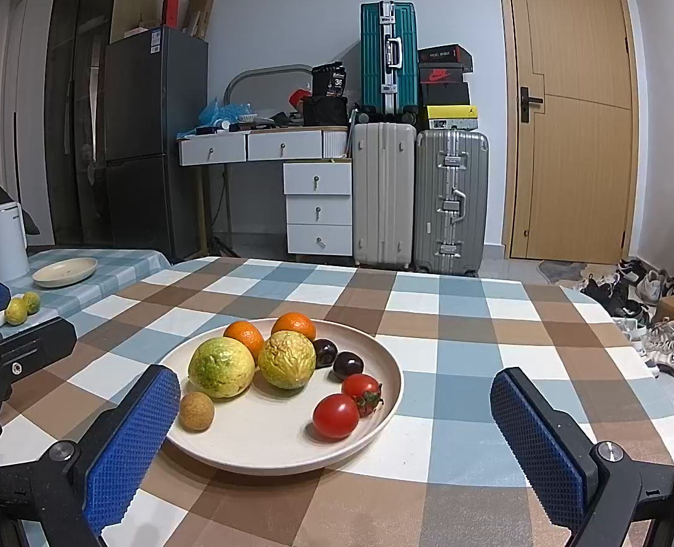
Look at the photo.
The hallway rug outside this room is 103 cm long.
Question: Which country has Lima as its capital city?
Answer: Peru

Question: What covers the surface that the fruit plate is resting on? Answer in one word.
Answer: Tablecloth

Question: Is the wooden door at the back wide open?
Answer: No, it's closed.

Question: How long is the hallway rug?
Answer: The hallway rug is 103 cm long.

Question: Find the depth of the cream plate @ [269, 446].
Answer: approximately 0.23 meters

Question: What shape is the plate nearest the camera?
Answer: The plate is round.

